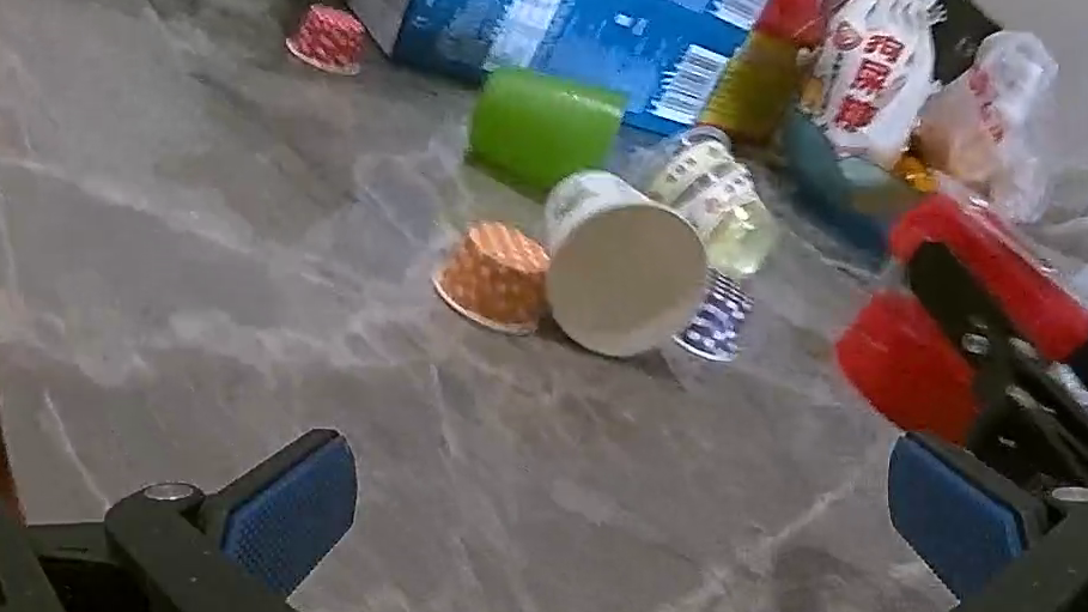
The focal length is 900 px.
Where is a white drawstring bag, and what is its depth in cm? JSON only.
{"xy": [879, 77], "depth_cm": 73.6}
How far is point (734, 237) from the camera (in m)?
0.520
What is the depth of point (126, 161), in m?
0.336
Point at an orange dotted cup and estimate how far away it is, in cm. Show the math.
Location: (490, 280)
Endpoints: (450, 250), (546, 302)
Size in the image = √((546 - 450)² + (302 - 250)²) = 109 px
Physical size ≈ 4.5 cm
Depth = focal length × physical size / size in the image = 900 × 4.5 / 109 = 37.2 cm
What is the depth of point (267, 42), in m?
0.534
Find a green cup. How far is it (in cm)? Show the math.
Location: (544, 125)
Endpoints: (470, 117), (611, 153)
Size in the image = √((611 - 470)² + (153 - 117)²) = 146 px
Physical size ≈ 8.3 cm
Depth = focal length × physical size / size in the image = 900 × 8.3 / 146 = 51.2 cm
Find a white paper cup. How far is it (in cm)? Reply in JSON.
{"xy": [621, 268], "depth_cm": 37.9}
